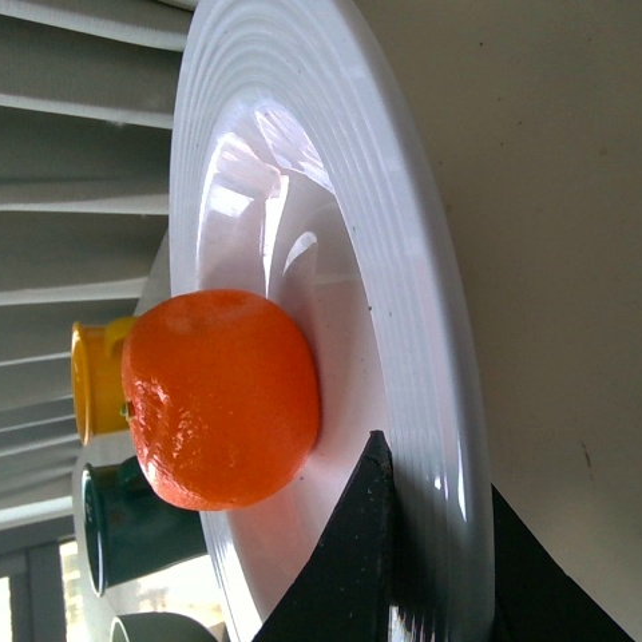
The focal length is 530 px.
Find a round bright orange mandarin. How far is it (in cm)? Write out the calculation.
Location: (218, 368)
Edges: (204, 291), (240, 506)
Size in pixels = sqrt((240 - 204)**2 + (506 - 291)**2) = 218 px
Actual size ~ 6.5 cm
Depth = focal length * actual size / size in pixels = 530 * 6.5 / 218 = 15.8 cm
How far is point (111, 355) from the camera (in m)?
0.310
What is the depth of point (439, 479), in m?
0.068
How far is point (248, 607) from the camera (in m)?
0.182
